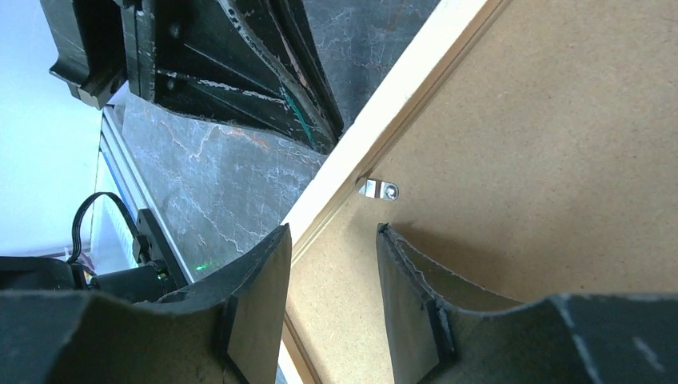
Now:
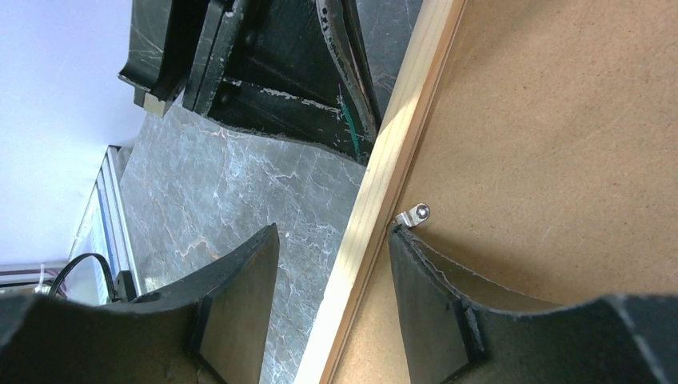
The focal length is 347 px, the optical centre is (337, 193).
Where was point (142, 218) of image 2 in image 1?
[150, 149]
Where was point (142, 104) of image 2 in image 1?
moved
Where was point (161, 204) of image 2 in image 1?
[166, 121]
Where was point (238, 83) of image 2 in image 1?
moved
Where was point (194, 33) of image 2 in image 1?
moved
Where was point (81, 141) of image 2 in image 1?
[74, 102]
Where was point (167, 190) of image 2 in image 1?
hidden
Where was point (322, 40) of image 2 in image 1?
moved
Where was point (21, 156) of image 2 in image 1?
[18, 125]
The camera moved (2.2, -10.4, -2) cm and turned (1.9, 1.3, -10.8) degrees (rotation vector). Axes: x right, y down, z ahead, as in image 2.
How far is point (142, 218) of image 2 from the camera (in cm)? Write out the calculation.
Match in image 1: (150, 149)
Lens distortion: small
With the camera's turn undone = (150, 149) rotated by (-1.9, -1.3, 10.8) degrees = (151, 125)
Disparity in y = 125 - 218 = -93 px
Pixels from centre = 125 - 193 = -68 px
Depth = (focal length * move down - pixels from centre * move ahead) / disparity = (347 * (-10.4) - (-68) * (-2)) / (-93) = (-3608.8 - 136) / (-93) = -3744.8 / (-93) = 40.3 cm
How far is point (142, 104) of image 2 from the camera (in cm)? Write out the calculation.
Match in image 1: it moved, so can't triangulate
Estimated depth ≈ 11.6 cm
